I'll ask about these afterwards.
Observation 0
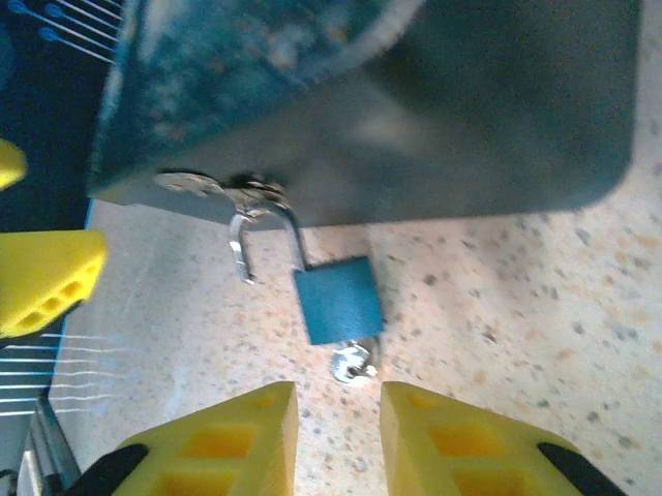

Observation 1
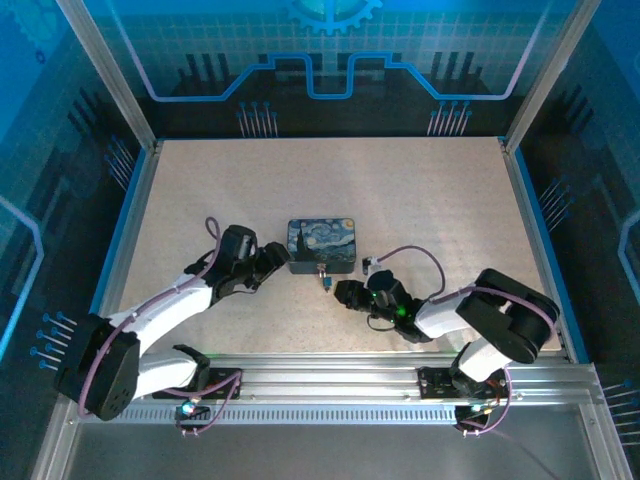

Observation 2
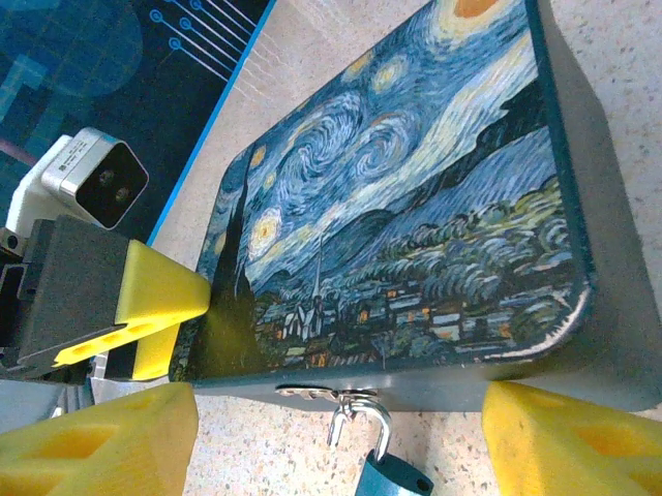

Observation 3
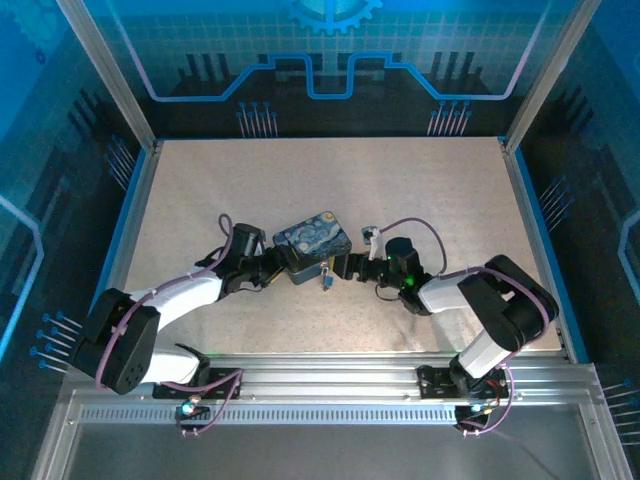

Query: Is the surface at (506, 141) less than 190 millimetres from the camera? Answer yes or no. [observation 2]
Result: yes
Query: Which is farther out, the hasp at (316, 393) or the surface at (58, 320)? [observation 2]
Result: That's the surface at (58, 320).
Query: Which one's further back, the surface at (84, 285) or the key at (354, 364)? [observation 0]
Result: the surface at (84, 285)
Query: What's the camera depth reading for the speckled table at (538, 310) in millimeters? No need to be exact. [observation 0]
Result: It's 96 millimetres away.
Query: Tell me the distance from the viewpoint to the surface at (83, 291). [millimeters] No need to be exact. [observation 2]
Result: Maybe 153 millimetres.
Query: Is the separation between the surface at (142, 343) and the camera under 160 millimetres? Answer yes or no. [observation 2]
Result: no
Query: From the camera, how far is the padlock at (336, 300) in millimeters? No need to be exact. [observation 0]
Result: Roughly 121 millimetres from the viewpoint.
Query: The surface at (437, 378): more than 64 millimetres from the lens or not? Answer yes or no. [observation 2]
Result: yes
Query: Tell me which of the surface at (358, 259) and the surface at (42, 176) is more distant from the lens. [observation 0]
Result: The surface at (42, 176).
